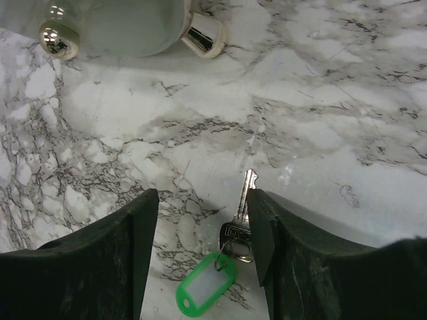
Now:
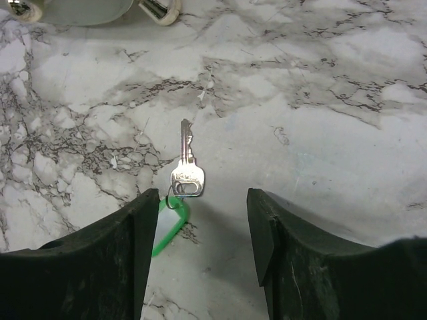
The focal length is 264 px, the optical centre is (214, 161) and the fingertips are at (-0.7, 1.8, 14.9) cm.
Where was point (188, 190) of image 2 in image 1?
[238, 250]
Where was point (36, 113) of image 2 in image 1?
[66, 143]
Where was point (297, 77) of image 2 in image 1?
[368, 127]
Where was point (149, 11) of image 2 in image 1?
[191, 43]
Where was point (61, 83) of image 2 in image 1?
[93, 114]
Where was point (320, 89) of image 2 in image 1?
[399, 145]
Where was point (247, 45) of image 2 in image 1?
[306, 86]
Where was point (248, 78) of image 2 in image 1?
[307, 124]
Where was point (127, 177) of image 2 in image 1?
[165, 223]
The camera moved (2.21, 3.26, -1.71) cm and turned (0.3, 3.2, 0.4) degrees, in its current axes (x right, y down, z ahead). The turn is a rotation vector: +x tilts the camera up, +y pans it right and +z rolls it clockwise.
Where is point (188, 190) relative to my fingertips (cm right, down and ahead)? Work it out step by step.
Same point in image 1: (238, 250)
Lens distortion: small
Without the rotation = (238, 250) rotated by (-0.3, -3.2, -0.4) degrees = (224, 251)
Disparity in y = 251 - 190 = 61 px
Pixels from centre = 251 - 161 = 90 px
Depth = (focal length * move down - pixels from centre * move ahead) / disparity = (264 * 3.26 - 90 * (-1.71)) / 61 = (860.64 - (-153.9)) / 61 = 1014.54 / 61 = 16.6 cm
Right of the camera = (x - centre x) * depth / focal length = (188 - 214) * 16.6 / 264 = -1.6 cm
Down from the camera = (y - centre y) * depth / focal length = (190 - 161) * 16.6 / 264 = 1.8 cm
From the fingertips = (right, down, depth) - fingertips = (-1.6, 1.8, 16.6) - (-0.7, 1.8, 14.9) = (-0.9, 0.0, 1.7) cm
Between the fingers? maybe
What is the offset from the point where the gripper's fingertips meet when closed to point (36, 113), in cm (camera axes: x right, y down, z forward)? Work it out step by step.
Same point in image 1: (66, 143)
Lens distortion: small
Without the rotation = (66, 143) rotated by (-0.3, -3.2, -0.4) degrees = (46, 145)
Disparity in y = 145 - 113 = 32 px
Pixels from centre = 145 - 161 = -16 px
Depth = (focal length * move down - pixels from centre * move ahead) / disparity = (264 * 3.26 - (-16) * (-1.71)) / 32 = (860.64 - 27.36) / 32 = 833.28 / 32 = 26.0 cm
Right of the camera: about -17.8 cm
Down from the camera: about -4.9 cm
From the fingertips = (right, down, depth) - fingertips = (-17.8, -4.9, 26.0) - (-0.7, 1.8, 14.9) = (-17.1, -6.7, 11.1) cm
Between the fingers? no
